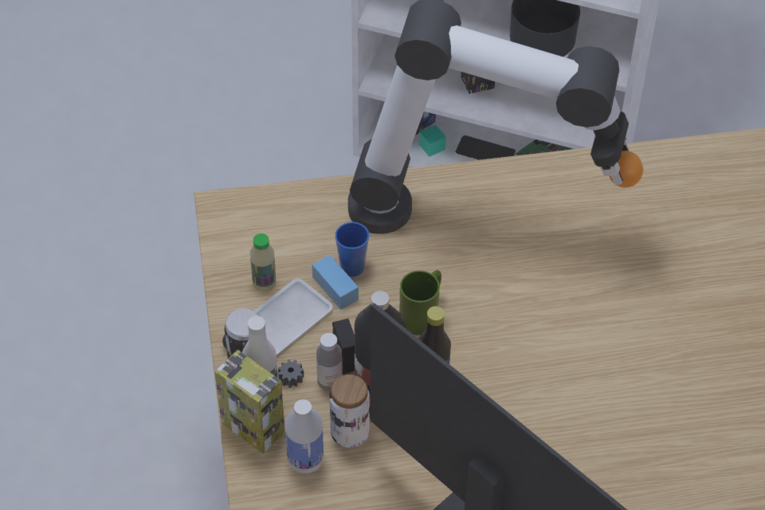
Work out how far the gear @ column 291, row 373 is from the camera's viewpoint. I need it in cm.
306

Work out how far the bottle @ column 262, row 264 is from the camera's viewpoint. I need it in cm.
313

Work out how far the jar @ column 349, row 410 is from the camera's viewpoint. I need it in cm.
289

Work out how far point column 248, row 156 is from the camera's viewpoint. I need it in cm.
460

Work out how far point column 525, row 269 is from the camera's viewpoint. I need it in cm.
324

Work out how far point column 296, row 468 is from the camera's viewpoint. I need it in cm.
295

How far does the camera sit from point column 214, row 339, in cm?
313

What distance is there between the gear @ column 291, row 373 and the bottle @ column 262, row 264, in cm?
22

